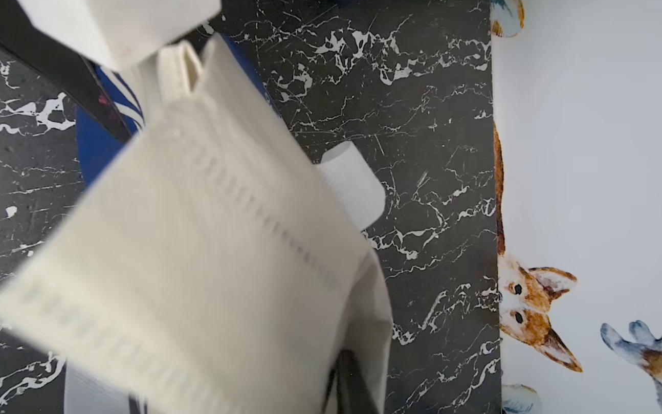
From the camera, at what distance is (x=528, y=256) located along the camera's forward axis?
0.550 meters

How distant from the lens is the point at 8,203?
0.785ft

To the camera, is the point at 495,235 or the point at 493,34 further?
the point at 495,235

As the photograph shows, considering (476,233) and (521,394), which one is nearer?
(476,233)

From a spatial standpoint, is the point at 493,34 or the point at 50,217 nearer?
the point at 50,217

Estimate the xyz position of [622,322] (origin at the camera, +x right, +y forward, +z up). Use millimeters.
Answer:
(377, 470, -136)

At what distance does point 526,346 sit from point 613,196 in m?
0.275

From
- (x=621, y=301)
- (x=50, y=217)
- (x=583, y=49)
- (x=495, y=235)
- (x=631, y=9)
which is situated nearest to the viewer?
(x=50, y=217)

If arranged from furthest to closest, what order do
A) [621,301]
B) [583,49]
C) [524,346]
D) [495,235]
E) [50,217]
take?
1. [524,346]
2. [495,235]
3. [621,301]
4. [583,49]
5. [50,217]

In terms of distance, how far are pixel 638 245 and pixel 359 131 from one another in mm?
366

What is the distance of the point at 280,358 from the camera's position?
74 mm

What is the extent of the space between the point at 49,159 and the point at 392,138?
0.328 m

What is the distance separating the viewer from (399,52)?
15.51 inches

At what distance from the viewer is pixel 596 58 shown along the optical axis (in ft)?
1.350

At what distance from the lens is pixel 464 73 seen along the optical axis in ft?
1.496

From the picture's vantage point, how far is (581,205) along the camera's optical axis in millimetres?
471

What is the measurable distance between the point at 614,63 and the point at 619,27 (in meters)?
0.037

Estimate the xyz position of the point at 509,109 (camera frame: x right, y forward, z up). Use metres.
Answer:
(0.268, 0.513, 0.139)

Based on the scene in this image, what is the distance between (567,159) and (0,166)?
600mm

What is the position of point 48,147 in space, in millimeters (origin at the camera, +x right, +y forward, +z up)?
(-207, 242, 42)

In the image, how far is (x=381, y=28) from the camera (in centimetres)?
37.4

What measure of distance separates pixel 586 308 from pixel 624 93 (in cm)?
27.5

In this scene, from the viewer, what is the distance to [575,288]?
0.507 m
